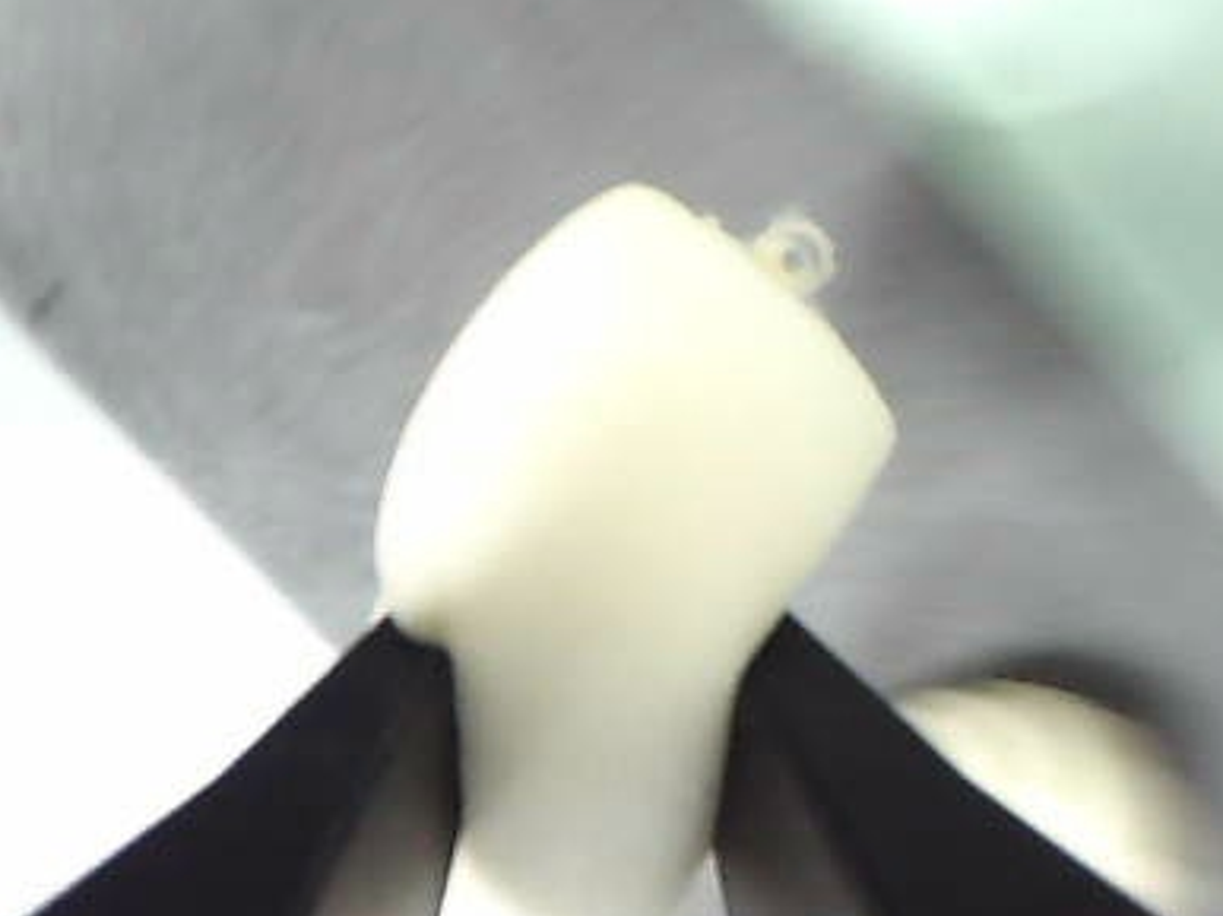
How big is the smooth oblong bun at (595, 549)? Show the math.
True size ≈ 5.0 cm
Edges: (463, 835), (738, 243)
Apparent size = √((738 − 463)² + (835 − 243)²) = 653 px
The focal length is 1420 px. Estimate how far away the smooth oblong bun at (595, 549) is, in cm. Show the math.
Depth = focal length × true size / apparent size = 1420 × 5.0 / 653 = 10.9 cm
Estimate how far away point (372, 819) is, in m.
0.085
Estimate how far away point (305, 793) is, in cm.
8.4
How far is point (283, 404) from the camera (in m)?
0.256
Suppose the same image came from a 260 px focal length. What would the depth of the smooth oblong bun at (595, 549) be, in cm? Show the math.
Depth = focal length × true size / apparent size = 260 × 5.0 / 653 = 2.0 cm
